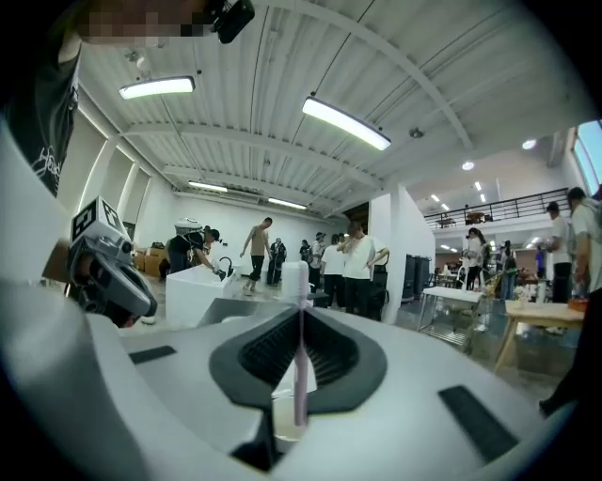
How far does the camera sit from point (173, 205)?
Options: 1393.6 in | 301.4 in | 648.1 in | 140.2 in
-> 140.2 in
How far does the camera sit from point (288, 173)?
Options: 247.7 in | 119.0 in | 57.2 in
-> 119.0 in
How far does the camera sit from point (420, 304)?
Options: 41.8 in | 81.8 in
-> 81.8 in
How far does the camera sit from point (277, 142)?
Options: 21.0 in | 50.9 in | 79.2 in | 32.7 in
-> 79.2 in
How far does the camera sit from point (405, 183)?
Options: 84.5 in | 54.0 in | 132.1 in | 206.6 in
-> 84.5 in
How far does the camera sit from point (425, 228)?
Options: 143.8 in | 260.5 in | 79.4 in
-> 143.8 in
